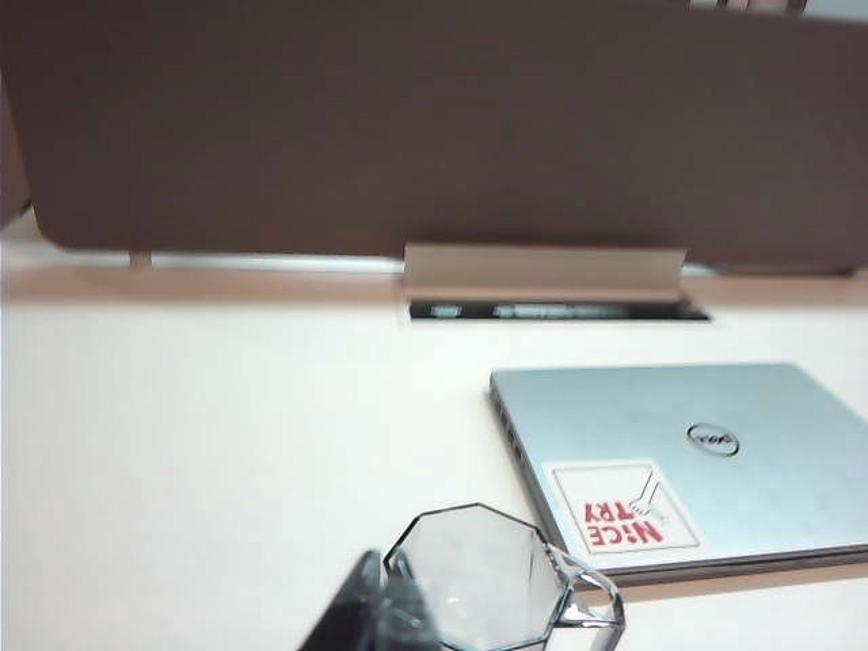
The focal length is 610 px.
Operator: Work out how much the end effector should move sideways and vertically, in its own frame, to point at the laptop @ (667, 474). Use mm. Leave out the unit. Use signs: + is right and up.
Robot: (172, -239)
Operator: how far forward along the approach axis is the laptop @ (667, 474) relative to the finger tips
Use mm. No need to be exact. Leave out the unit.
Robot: 287
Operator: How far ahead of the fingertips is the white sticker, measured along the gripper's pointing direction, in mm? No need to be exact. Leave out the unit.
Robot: 248
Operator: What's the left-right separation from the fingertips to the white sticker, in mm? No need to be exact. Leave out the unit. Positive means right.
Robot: 131
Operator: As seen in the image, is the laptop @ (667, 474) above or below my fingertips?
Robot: above
